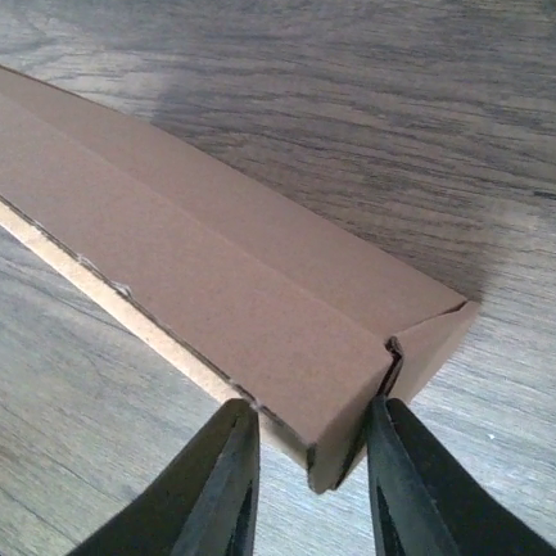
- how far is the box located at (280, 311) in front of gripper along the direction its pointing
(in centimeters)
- Around 2.1 centimeters to go.
